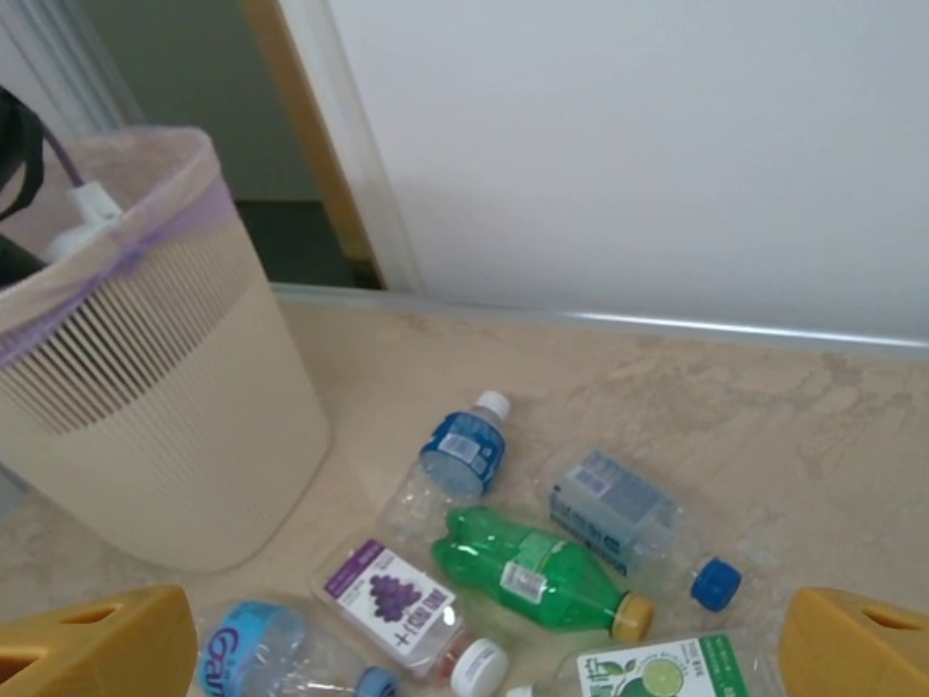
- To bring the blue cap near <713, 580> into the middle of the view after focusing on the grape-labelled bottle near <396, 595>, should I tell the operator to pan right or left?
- Right
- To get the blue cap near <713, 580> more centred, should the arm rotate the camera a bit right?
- Yes
